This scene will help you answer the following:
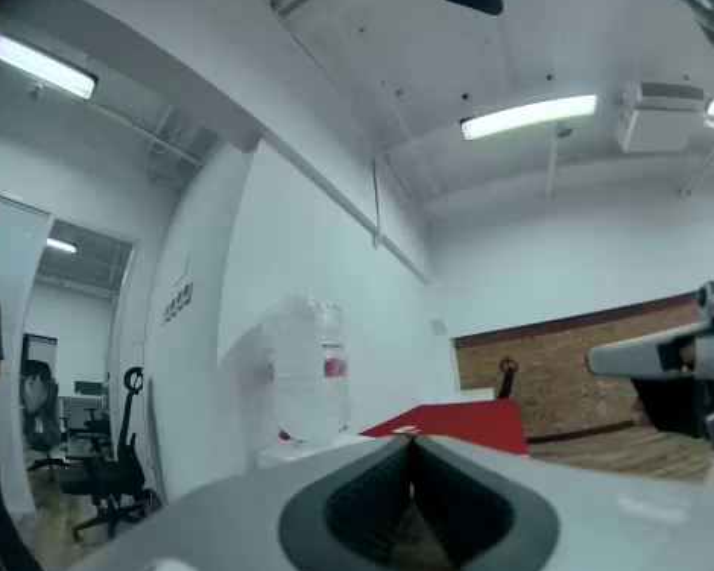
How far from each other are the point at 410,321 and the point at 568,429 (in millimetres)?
2096

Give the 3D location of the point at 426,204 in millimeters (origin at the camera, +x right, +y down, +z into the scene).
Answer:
(762, -955, 2532)

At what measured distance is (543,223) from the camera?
6.717 feet

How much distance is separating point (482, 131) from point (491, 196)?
1.118 metres

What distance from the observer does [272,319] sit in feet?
2.213

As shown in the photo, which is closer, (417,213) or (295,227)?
(295,227)

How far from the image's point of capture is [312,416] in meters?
0.557

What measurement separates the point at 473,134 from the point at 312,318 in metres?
1.748

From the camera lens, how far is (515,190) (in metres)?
2.162

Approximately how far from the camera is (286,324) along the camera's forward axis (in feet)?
2.114

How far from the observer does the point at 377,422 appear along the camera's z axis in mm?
1135

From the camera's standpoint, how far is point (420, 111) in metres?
1.667

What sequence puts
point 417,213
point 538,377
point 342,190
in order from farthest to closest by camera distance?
point 417,213, point 538,377, point 342,190

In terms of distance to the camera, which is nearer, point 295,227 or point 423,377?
point 295,227

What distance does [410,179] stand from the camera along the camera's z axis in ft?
7.537

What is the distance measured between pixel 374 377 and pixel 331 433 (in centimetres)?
68.1

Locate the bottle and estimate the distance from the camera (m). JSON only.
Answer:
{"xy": [307, 368], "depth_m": 0.599}

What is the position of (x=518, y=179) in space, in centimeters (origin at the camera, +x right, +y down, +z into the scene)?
(165.7, -121.2, 202.0)
